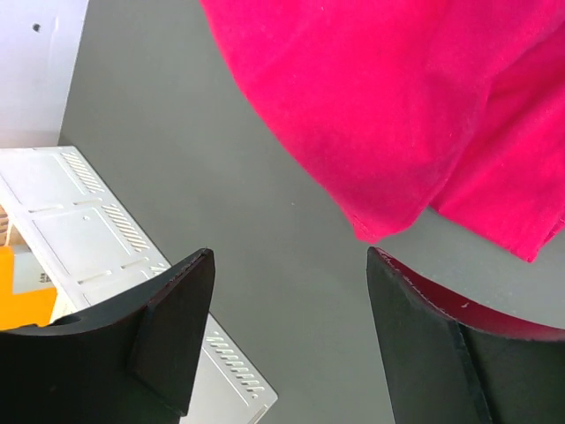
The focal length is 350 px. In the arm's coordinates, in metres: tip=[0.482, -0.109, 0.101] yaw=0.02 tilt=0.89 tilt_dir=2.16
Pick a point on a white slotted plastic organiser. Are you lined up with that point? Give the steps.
White slotted plastic organiser: pixel (94, 253)
Where the gripper would land if lowered vertically: (349, 231)
Gap right in the picture ≈ -0.207 m
Gap up in the picture ≈ -0.034 m
Picture right, in the arm's axes = (cos(yaw), sin(yaw)) = (cos(0.02), sin(0.02)) = (1.000, 0.020)
Picture up, in the arm's axes = (-sin(yaw), cos(yaw)) = (-0.020, 1.000)
Move = gap right · picture right + gap up · picture up = -0.207 · (1.000, 0.020) + (-0.034) · (-0.020, 1.000) = (-0.206, -0.038) m
Target = tip + move = (0.482, -0.109) + (-0.206, -0.038) = (0.276, -0.147) m
Length of the move = √((-0.206)² + (-0.038)²) = 0.209 m
Lined up (within 0.02 m)? 0.209 ≥ 0.02, so no
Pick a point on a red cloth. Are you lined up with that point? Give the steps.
Red cloth: pixel (412, 105)
Where the gripper would land if lowered vertically: (349, 231)
Gap right in the picture ≈ 0.037 m
Gap up in the picture ≈ 0.065 m
Picture right, in the arm's axes = (cos(yaw), sin(yaw)) = (cos(0.02), sin(0.02)) = (1.000, 0.020)
Picture up, in the arm's axes = (-sin(yaw), cos(yaw)) = (-0.020, 1.000)
Move = gap right · picture right + gap up · picture up = 0.037 · (1.000, 0.020) + 0.065 · (-0.020, 1.000) = (0.036, 0.066) m
Target = tip + move = (0.482, -0.109) + (0.036, 0.066) = (0.518, -0.043) m
Length of the move = √(0.036² + 0.066²) = 0.075 m
Lined up (within 0.02 m)? 0.075 ≥ 0.02, so no
